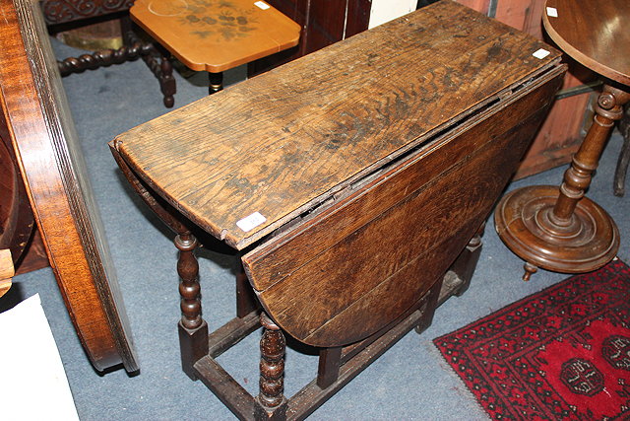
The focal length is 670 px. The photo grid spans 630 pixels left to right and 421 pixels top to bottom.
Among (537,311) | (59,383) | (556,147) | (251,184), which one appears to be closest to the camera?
(59,383)

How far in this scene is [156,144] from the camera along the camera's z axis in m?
1.56

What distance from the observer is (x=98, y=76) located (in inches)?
136

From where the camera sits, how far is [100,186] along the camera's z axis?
2834mm

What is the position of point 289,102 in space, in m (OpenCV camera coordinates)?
(-0.07, -0.28, 1.74)

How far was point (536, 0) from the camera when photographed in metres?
2.59

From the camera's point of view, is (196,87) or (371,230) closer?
(371,230)

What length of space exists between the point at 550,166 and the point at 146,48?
6.70ft

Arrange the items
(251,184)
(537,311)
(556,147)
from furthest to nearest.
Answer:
1. (556,147)
2. (537,311)
3. (251,184)

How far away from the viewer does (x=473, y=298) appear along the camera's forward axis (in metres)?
2.57

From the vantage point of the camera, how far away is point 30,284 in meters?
2.46

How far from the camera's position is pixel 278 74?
185cm

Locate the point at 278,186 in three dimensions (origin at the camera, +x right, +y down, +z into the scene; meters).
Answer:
(-0.08, -0.05, 1.50)

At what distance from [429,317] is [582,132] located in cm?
137

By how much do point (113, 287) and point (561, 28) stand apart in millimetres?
1567

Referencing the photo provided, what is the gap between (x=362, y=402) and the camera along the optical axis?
2.20 m

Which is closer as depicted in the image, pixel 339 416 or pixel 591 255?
pixel 339 416

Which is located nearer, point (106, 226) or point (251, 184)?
point (251, 184)

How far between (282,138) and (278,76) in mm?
288

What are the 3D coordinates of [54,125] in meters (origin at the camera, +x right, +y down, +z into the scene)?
(-0.49, -0.16, 1.25)

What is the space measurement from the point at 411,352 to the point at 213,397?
71 centimetres

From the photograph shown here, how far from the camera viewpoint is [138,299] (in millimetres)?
2445

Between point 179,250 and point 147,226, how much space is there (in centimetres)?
82
